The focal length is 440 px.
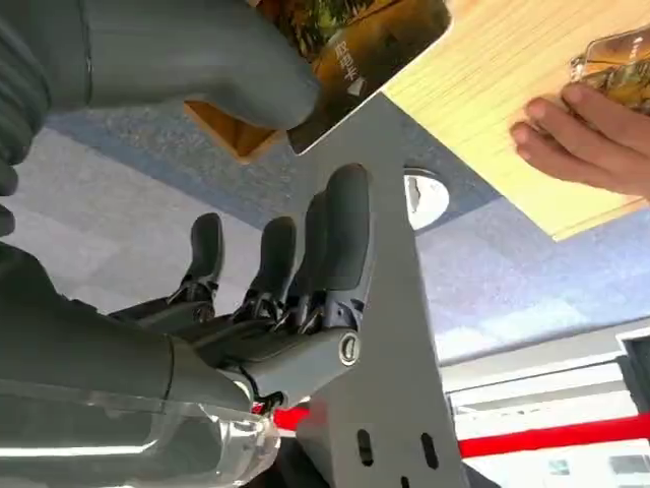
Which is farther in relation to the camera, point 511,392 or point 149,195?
point 511,392

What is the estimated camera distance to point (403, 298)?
801 mm

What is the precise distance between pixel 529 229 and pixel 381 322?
1.28 m

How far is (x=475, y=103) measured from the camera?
1.074ft

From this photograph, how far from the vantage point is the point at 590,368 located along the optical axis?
292.7 cm

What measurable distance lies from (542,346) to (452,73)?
3.11 metres

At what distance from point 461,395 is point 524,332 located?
907mm

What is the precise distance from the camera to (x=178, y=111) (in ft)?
4.04

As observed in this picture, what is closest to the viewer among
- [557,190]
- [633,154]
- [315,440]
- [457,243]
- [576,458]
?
[633,154]

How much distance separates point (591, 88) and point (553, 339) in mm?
3005

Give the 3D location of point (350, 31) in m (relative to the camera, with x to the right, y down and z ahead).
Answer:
(0.007, -0.059, 0.123)

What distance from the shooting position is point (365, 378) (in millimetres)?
668

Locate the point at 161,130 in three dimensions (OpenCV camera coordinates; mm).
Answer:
(-492, -341, 1290)

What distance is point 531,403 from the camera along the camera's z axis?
3240 millimetres

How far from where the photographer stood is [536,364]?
298.1cm

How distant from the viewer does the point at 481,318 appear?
2.59 metres

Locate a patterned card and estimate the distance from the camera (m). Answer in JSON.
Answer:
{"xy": [358, 46], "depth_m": 0.122}
